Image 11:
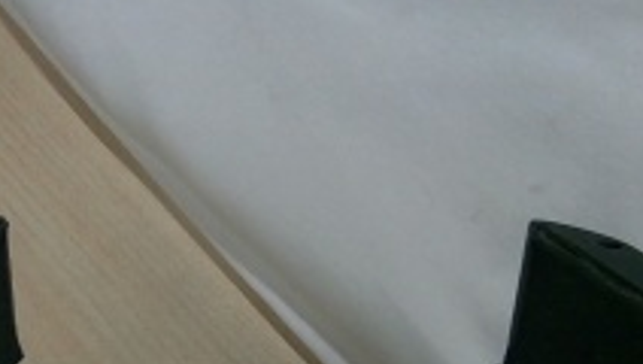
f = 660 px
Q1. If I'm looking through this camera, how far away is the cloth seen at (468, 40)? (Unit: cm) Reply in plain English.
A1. Roughly 18.4 centimeters from the viewpoint.

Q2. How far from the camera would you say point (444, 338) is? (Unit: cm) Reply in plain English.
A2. 13.9 centimeters, roughly.

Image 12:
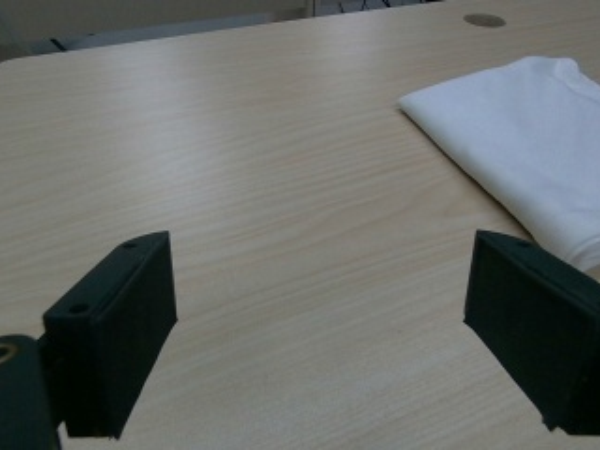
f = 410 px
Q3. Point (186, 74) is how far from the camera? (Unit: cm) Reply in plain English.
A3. Approximately 38.3 centimeters.

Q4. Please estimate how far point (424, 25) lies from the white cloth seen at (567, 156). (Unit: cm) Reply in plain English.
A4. Approximately 29.4 centimeters.

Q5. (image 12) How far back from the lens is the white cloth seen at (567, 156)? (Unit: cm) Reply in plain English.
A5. 26.6 centimeters from the camera.

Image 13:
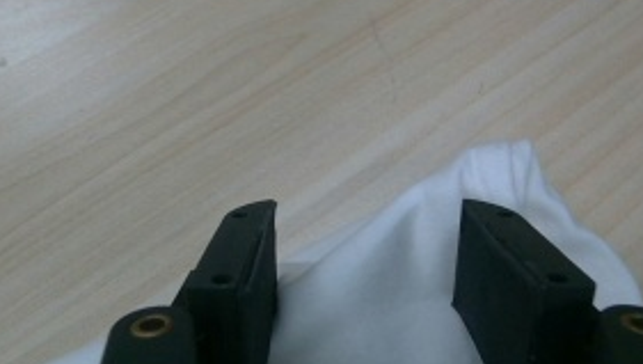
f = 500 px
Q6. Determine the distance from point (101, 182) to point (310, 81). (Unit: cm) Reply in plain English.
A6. About 7.6 centimeters.

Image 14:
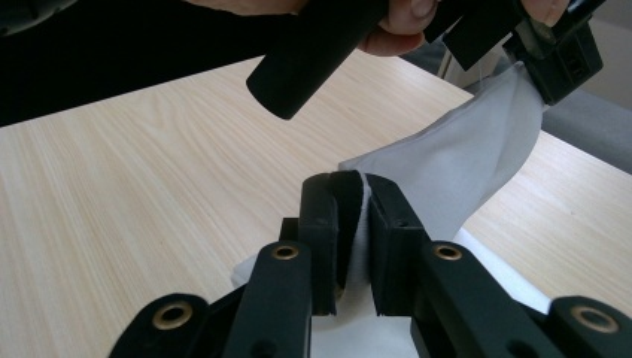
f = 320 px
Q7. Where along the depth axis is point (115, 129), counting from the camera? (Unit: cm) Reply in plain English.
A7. Around 32.8 centimeters.

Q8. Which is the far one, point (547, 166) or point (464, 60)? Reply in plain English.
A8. Point (547, 166) is further away.

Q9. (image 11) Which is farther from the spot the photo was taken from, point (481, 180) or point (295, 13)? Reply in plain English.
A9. Point (295, 13) is further.

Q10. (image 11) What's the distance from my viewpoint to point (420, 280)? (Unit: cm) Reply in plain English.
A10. Somewhere near 14.5 centimeters.

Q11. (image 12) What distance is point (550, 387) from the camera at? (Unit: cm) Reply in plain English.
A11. 7.5 centimeters.

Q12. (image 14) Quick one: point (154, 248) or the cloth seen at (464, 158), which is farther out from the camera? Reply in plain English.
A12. I think point (154, 248).

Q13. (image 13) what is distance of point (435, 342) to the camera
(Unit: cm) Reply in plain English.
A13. Looks like 11.5 centimeters.

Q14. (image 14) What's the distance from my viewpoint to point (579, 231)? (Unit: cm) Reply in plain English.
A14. About 28.0 centimeters.

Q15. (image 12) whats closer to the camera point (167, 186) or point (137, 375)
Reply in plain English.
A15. I'd say point (137, 375).

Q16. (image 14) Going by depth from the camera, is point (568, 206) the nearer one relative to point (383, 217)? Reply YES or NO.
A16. NO

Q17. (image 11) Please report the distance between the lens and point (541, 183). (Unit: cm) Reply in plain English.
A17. I'd estimate 16.1 centimeters.

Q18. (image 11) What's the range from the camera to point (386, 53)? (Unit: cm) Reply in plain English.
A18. Approximately 18.0 centimeters.

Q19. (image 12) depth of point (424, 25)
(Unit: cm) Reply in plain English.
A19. Somewhere near 48.6 centimeters.

